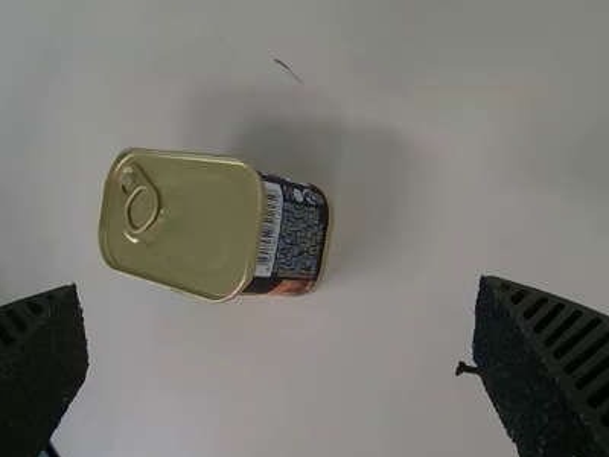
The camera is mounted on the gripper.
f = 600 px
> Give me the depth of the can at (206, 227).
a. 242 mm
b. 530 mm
a. 242 mm
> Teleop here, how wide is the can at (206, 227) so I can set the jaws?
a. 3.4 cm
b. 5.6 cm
b. 5.6 cm
